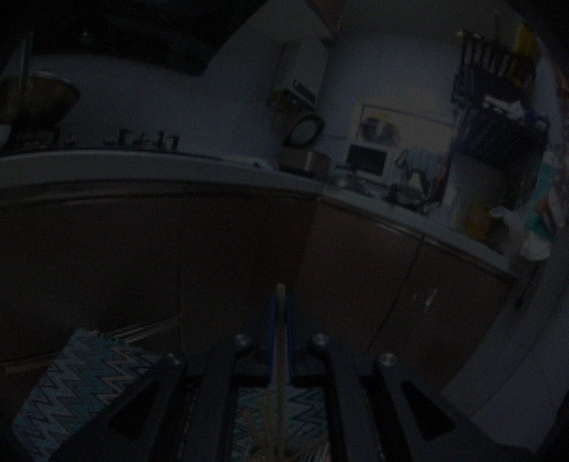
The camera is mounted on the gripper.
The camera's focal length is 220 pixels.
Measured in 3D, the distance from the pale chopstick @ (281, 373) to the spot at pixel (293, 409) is 265 millimeters.
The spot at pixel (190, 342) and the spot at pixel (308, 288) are 569 millimeters apart.
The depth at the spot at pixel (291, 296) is 117 millimeters.
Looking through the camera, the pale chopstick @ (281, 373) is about 117 millimeters away.
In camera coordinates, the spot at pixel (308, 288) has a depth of 968 millimeters.
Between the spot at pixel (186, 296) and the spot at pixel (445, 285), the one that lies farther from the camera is the spot at pixel (445, 285).
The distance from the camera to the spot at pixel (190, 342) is 573 millimeters.
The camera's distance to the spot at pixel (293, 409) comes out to 286 millimeters.
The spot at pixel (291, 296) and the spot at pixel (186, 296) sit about 479 millimeters from each other.
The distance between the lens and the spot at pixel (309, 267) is 952 millimeters.
